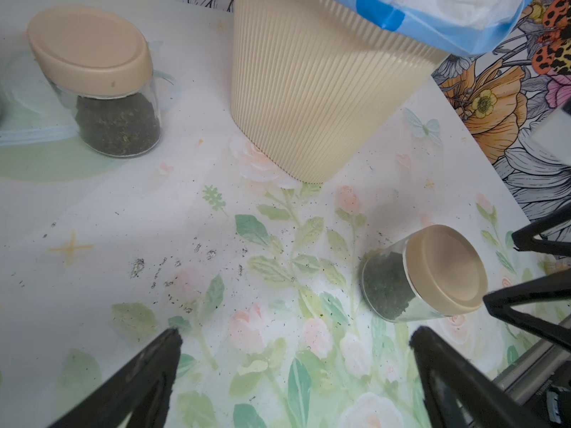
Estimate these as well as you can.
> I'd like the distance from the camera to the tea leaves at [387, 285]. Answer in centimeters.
26.6
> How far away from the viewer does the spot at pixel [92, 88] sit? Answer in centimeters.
20.5
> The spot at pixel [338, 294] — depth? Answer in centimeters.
29.3
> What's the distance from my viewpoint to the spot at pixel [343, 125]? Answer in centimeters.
24.8
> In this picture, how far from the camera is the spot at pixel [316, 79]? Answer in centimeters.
22.1
